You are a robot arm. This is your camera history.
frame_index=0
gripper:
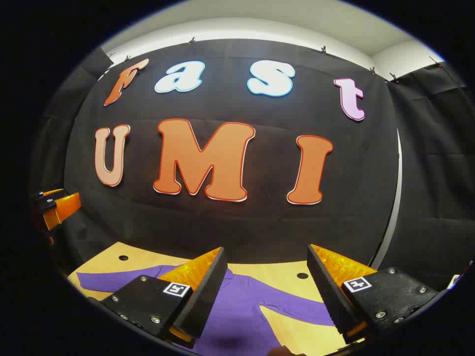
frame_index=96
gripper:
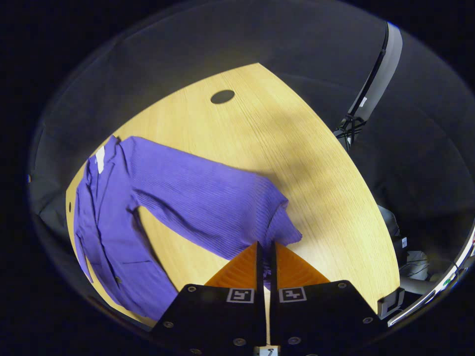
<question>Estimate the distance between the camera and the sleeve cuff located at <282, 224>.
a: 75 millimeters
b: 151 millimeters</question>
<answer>b</answer>
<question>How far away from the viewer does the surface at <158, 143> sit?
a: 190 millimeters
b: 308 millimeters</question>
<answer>b</answer>
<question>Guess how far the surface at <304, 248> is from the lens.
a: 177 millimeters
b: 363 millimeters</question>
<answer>a</answer>
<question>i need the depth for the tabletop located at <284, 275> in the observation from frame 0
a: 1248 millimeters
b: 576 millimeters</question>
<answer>b</answer>
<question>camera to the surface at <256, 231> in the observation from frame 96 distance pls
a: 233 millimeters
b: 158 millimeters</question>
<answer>b</answer>
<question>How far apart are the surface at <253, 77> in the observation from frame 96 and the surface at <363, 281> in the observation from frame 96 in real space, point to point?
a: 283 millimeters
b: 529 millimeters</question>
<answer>b</answer>
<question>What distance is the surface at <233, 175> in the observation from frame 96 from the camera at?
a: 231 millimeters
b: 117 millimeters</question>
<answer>a</answer>
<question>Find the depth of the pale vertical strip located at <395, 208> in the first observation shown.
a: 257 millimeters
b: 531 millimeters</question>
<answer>b</answer>
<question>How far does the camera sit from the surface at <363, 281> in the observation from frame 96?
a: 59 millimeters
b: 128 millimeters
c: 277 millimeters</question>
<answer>b</answer>
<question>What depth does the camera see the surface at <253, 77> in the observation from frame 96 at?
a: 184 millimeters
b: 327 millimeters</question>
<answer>b</answer>
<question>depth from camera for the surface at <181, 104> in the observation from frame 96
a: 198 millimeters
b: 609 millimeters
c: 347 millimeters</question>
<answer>c</answer>
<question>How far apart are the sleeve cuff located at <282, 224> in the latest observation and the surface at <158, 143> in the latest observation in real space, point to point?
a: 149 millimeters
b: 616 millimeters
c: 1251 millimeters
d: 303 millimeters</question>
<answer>d</answer>
